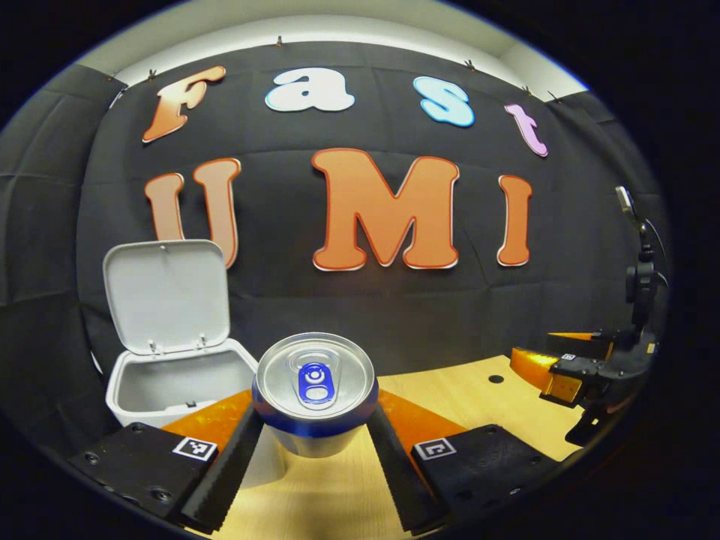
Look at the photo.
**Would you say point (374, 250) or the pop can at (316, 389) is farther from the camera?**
point (374, 250)

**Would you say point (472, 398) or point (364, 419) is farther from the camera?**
point (472, 398)

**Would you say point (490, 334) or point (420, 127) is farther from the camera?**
point (490, 334)

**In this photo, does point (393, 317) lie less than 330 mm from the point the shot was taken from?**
no

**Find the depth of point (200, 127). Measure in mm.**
505 mm

